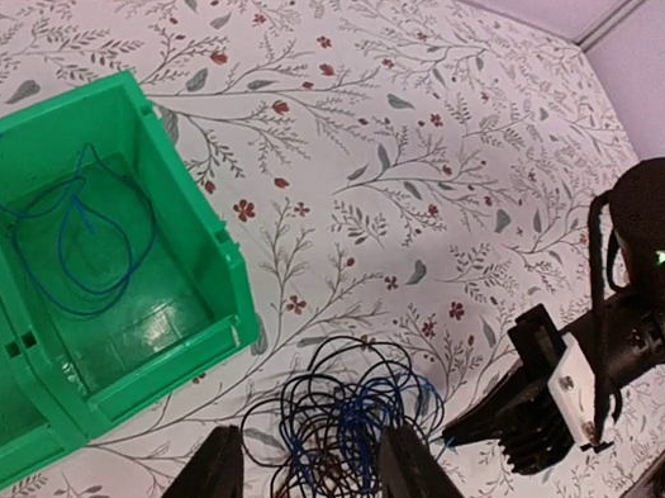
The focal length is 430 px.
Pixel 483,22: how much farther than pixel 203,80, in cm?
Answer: 22.4 centimeters, approximately.
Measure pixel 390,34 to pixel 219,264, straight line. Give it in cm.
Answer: roughly 36.5 centimeters
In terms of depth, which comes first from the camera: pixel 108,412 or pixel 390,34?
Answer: I'd say pixel 108,412.
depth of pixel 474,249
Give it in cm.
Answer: Looks like 39.5 centimeters.
